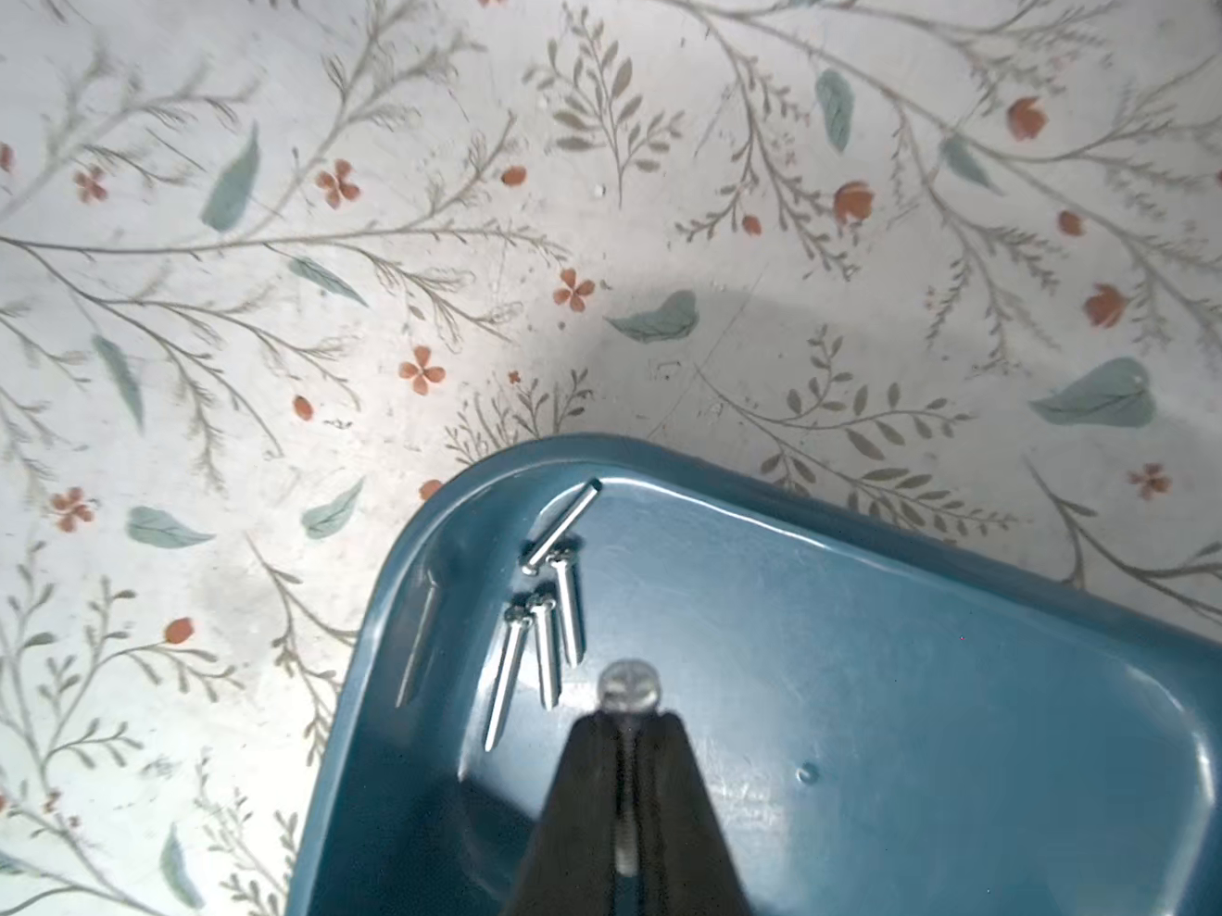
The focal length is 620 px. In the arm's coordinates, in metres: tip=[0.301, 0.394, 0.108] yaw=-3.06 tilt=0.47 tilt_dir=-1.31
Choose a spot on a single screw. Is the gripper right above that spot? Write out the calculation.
Single screw: pixel (628, 683)
Spot straight below the gripper: (671, 569)
Offset right in the image ≈ -0.002 m
Offset up in the image ≈ 0.008 m, after correcting for the viewing angle (in raw pixels, the point is below the landing spot)
Image right, in the arm's axes = (cos(yaw), sin(yaw)) = (cos(-3.06), sin(-3.06)) = (-0.997, -0.082)
Image up, in the arm's axes = (-sin(yaw), cos(yaw)) = (0.082, -0.997)
Move = offset right × image right + offset up × image up = -0.002 × (-0.997, -0.082) + 0.008 × (0.082, -0.997) = (0.003, -0.008) m
New position = tip + move = (0.301, 0.394) + (0.003, -0.008) = (0.304, 0.386) m
Length of the move = √(0.003² + (-0.008)²) = 0.009 m
Lined up (within 0.02 m)? 0.009 < 0.02, so yes
